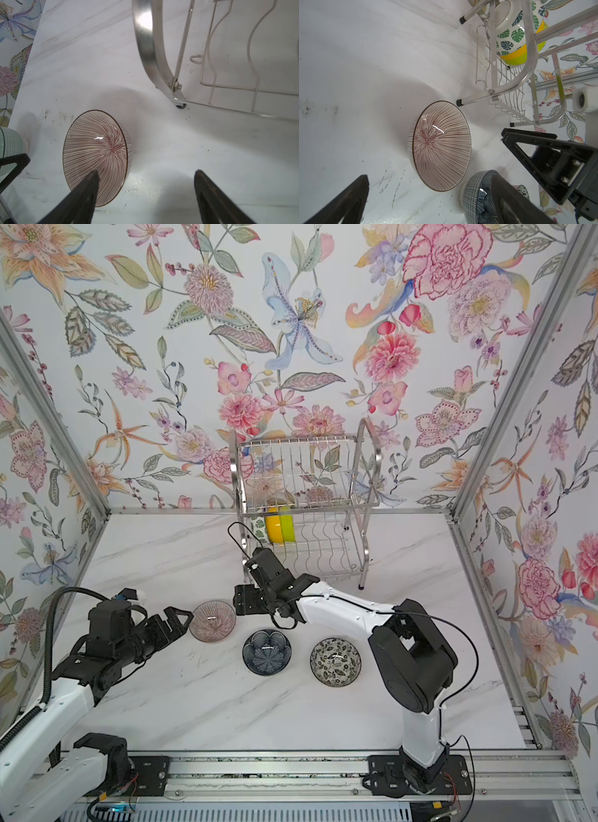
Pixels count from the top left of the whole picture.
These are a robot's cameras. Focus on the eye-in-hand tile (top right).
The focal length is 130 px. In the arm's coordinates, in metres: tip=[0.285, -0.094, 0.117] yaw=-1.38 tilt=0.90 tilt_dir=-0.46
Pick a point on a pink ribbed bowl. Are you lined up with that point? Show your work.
Pink ribbed bowl: pixel (440, 145)
Where the gripper would land, going straight down: (381, 163)
Offset right in the image ≈ 0.096 m
Offset up in the image ≈ 0.021 m
Image right, in the arm's axes = (cos(yaw), sin(yaw)) = (cos(-1.38), sin(-1.38)) = (0.190, -0.982)
Image up, in the arm's axes = (-sin(yaw), cos(yaw)) = (0.982, 0.190)
Move = offset right * image right + offset up * image up = 0.096 * (0.190, -0.982) + 0.021 * (0.982, 0.190) = (0.039, -0.090) m
Target = tip + move = (0.285, -0.094) + (0.039, -0.090) = (0.324, -0.184) m
Length of the move = sqrt(0.039^2 + (-0.090)^2) = 0.098 m
Lined up (within 0.02 m)? 0.098 >= 0.02, so no
